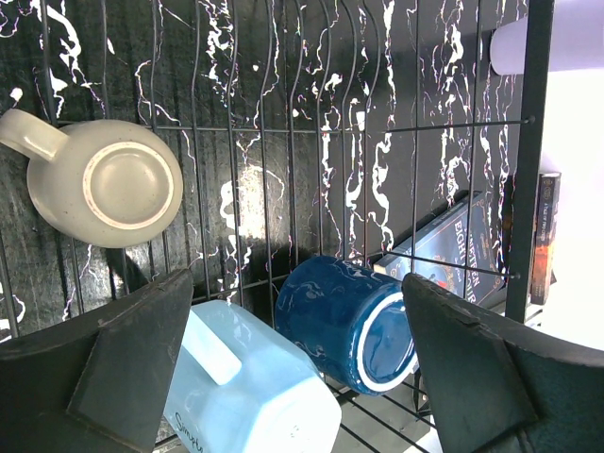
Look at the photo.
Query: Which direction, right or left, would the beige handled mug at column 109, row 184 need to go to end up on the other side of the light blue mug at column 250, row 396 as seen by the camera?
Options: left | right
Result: right
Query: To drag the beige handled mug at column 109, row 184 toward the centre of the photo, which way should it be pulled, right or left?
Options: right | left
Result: right
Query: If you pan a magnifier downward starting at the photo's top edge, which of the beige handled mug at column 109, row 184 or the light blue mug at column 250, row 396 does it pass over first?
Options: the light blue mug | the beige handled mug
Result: the beige handled mug
